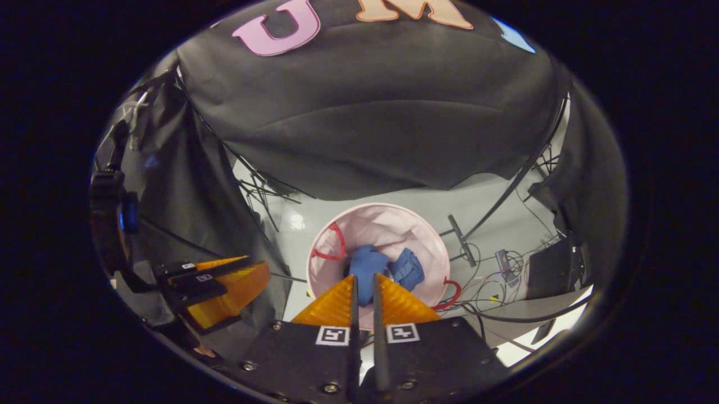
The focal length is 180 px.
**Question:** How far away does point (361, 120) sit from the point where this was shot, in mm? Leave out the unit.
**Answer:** 536

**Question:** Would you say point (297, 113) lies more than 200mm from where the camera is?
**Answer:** Yes

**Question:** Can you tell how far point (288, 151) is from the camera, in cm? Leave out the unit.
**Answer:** 66.3

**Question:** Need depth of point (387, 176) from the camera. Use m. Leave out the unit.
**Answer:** 0.830

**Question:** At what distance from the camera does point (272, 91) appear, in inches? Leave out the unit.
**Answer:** 16.1

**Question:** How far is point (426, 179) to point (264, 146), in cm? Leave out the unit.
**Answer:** 77.3

